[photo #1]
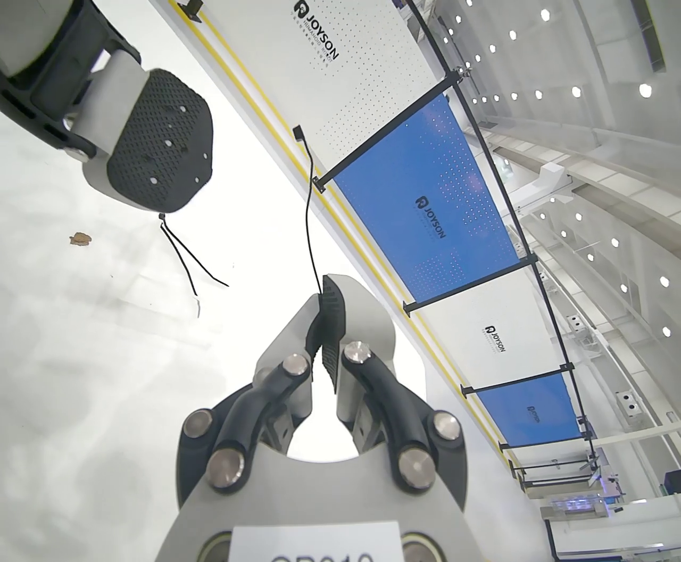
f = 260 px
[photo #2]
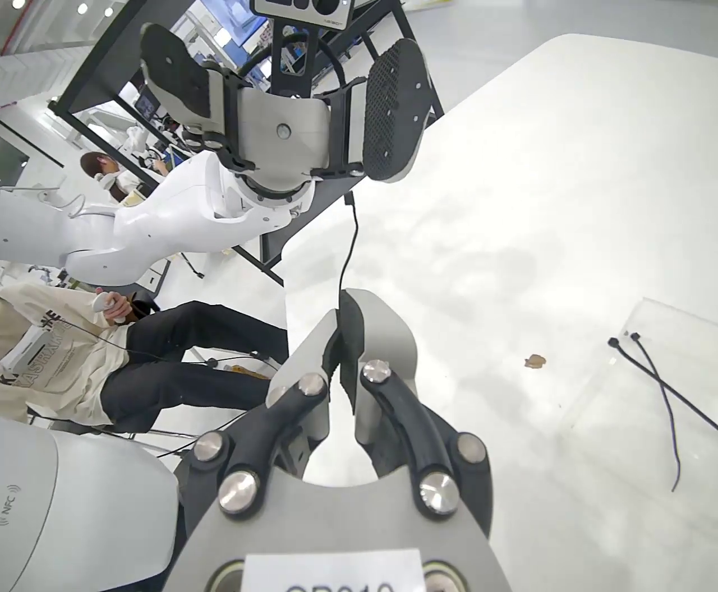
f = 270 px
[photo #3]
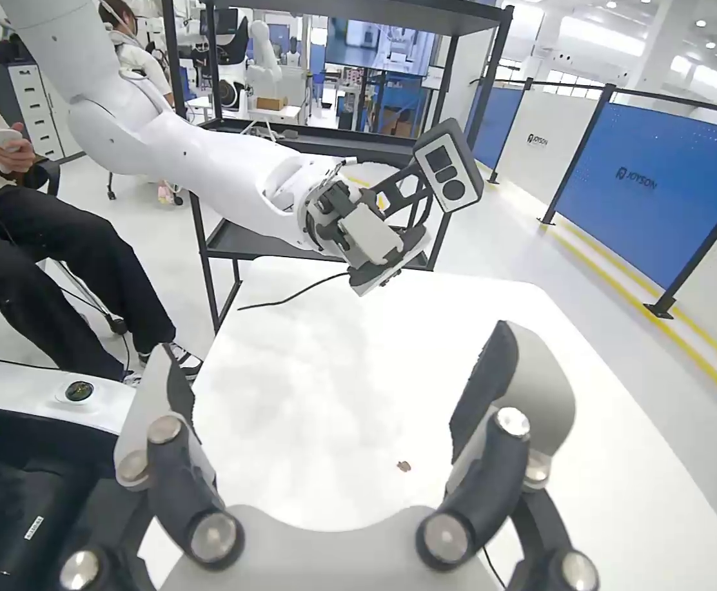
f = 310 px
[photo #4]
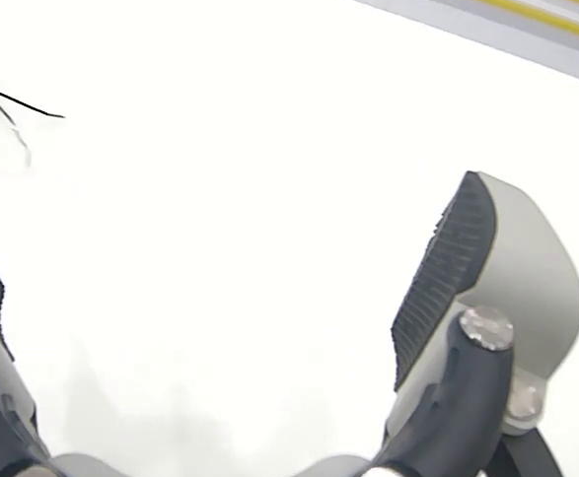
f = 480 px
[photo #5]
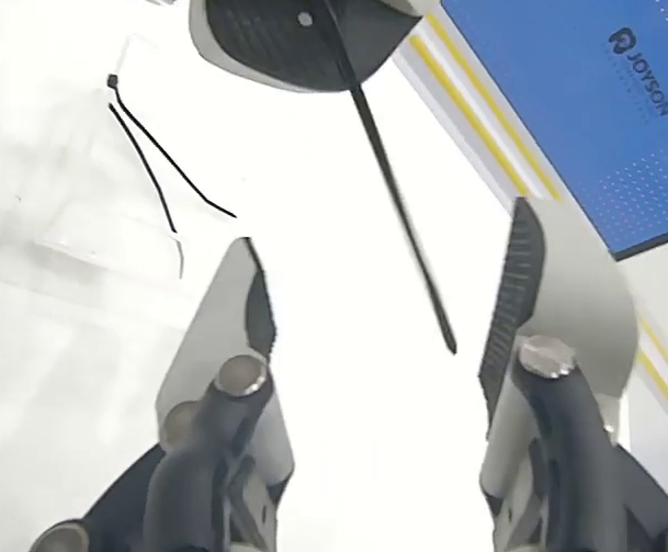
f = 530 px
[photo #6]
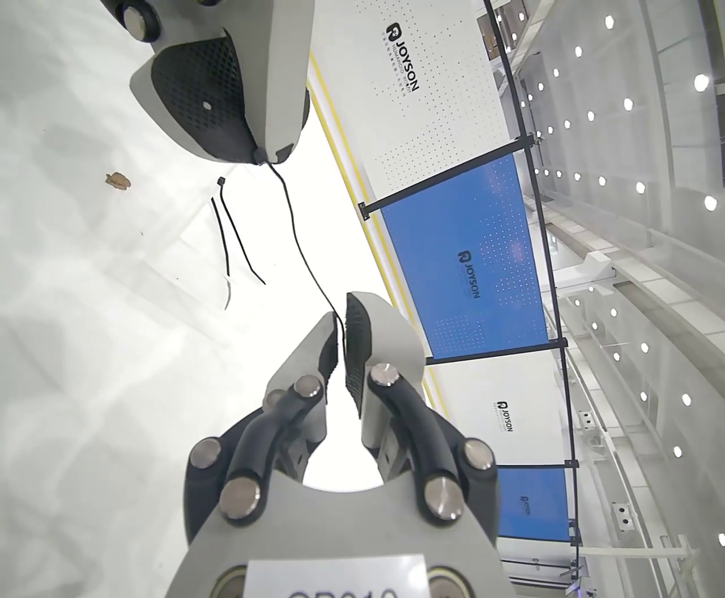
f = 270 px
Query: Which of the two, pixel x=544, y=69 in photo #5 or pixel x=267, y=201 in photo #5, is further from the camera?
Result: Pixel x=544, y=69 in photo #5
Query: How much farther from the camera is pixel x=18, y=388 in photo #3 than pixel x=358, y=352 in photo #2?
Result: 0.40 m
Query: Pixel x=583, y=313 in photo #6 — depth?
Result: 4.64 m
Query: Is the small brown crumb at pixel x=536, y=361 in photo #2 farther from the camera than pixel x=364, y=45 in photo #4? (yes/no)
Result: No
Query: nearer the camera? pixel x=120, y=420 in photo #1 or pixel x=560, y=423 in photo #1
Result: Pixel x=120, y=420 in photo #1
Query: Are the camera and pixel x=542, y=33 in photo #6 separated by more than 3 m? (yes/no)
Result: Yes
